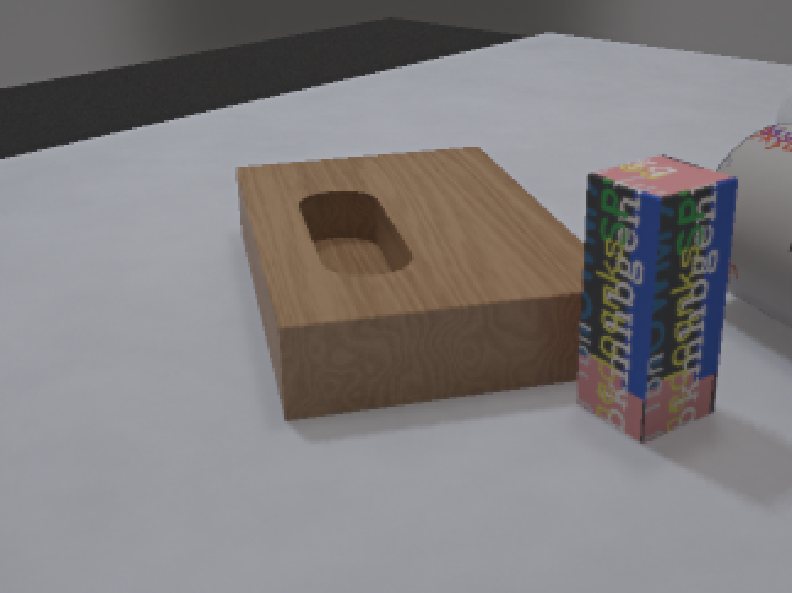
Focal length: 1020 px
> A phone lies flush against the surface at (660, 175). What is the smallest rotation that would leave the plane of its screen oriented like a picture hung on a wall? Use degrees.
90°
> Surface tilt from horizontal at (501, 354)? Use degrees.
90°
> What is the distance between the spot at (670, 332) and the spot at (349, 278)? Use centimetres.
10 cm
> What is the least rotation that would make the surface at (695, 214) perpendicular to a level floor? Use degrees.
0°
